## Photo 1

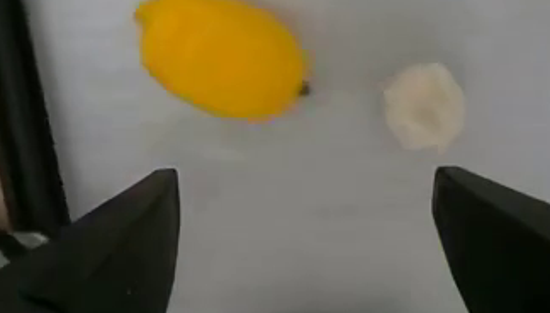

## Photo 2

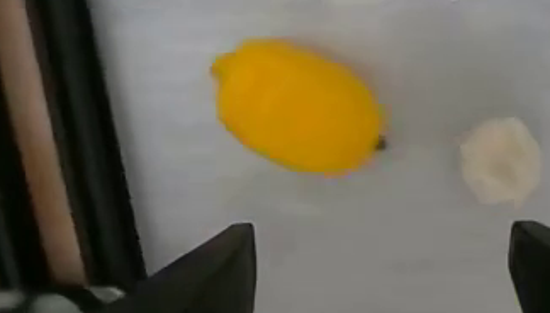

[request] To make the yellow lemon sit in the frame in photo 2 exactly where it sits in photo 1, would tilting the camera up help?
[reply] No
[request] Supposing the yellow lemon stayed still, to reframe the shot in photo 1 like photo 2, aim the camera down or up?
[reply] Up
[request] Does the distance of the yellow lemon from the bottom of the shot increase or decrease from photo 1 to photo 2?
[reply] Decrease
